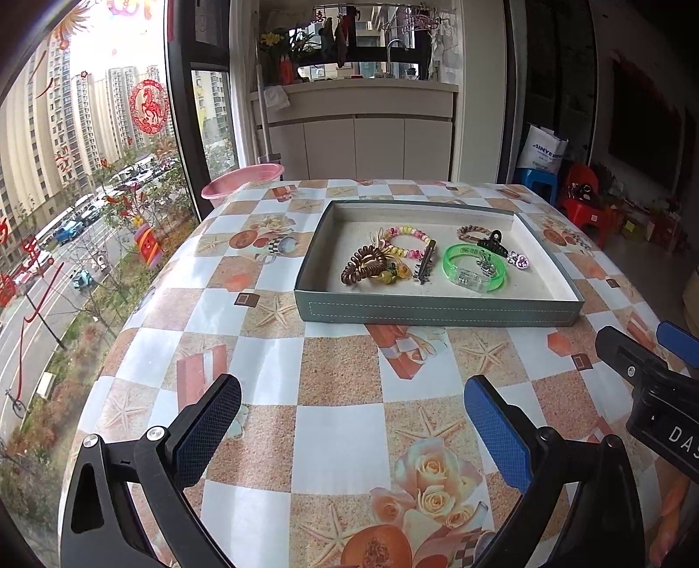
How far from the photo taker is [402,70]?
4.789 ft

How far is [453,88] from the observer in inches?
43.14

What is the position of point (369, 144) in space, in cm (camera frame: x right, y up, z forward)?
(10.0, 89.3, 137.7)

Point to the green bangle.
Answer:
(474, 267)

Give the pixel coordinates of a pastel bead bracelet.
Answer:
(406, 239)

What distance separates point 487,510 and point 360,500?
0.274ft

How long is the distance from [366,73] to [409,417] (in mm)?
2122

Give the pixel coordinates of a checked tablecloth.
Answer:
(336, 419)

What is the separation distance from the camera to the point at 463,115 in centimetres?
112.3

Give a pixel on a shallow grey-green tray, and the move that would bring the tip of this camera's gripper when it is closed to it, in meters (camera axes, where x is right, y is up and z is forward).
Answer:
[437,309], offset (0.072, 0.026, 0.090)

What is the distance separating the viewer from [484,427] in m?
0.08

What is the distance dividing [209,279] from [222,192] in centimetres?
109.4

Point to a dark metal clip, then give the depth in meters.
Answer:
(425, 261), 0.288 meters

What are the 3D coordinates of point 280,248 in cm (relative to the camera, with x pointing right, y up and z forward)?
(-9.5, 6.6, 34.4)

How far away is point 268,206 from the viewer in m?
0.45

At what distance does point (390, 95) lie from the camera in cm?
115.9

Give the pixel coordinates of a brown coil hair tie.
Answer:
[361, 267]

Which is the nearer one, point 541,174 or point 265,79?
point 265,79

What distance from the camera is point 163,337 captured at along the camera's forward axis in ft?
0.73

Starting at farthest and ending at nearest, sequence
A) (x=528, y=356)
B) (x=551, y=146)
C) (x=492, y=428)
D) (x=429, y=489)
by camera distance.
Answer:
(x=551, y=146) → (x=528, y=356) → (x=429, y=489) → (x=492, y=428)

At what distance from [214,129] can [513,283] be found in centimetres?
156.9

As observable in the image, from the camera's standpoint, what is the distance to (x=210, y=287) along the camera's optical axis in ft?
0.92

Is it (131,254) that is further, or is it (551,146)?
(551,146)
